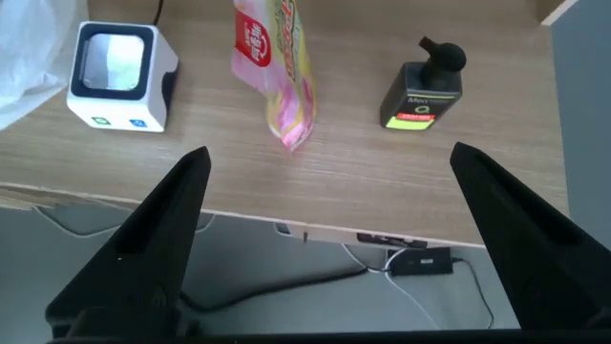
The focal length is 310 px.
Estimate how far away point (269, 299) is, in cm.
105.2
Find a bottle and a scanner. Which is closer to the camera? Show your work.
Bottle: at (419, 91), depth ≈ 30.9 cm
Scanner: at (120, 77), depth ≈ 35.0 cm
Compare the depths: 30.9 < 35.0
Answer: bottle
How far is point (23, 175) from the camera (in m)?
0.378
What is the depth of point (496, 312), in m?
1.059
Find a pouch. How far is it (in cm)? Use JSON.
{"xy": [277, 66], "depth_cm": 23.7}
